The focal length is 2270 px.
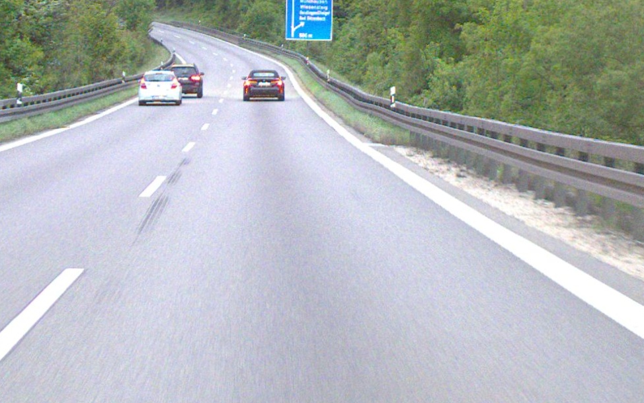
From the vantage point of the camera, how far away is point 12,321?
47.5 ft

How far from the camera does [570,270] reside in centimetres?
1888

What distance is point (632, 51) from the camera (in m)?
65.2

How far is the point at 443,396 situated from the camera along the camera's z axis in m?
11.3

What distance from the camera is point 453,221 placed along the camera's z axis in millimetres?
24921

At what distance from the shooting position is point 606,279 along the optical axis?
18019 mm

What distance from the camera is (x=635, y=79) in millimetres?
62201

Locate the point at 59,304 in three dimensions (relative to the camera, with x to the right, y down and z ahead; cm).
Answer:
(-180, 70, 1556)

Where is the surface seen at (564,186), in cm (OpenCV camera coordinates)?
(333, -21, 3120)

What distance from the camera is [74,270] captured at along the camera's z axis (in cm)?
1818

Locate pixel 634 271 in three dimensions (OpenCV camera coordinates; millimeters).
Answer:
(2587, 574, 18872)

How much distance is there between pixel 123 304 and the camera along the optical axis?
622 inches
